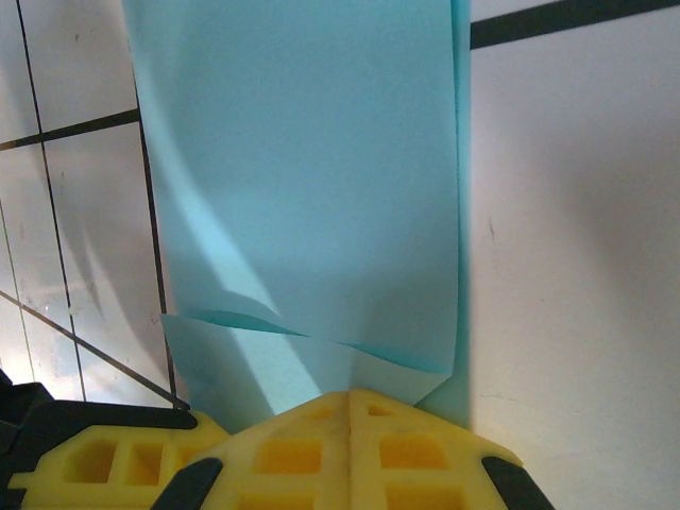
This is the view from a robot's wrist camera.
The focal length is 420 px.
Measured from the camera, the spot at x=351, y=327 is 91 mm away.
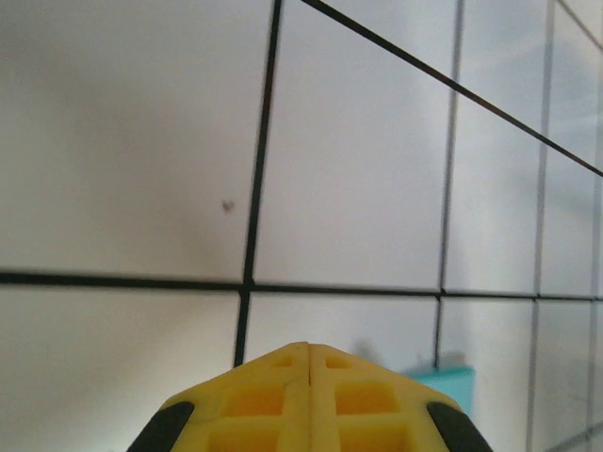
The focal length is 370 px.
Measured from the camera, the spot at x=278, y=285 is 121 mm away.
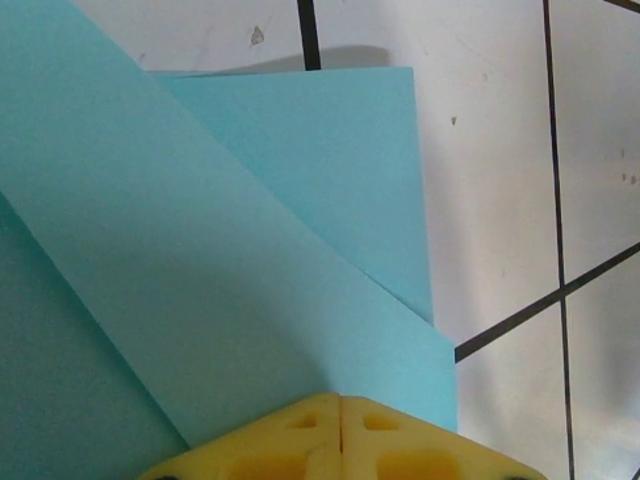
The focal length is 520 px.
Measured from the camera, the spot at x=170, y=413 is 77 mm away.
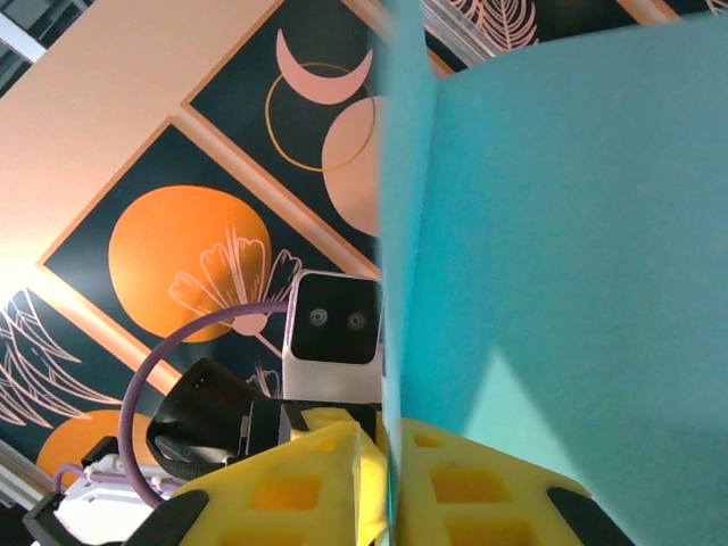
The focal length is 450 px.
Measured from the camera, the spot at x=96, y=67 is 730 mm away.
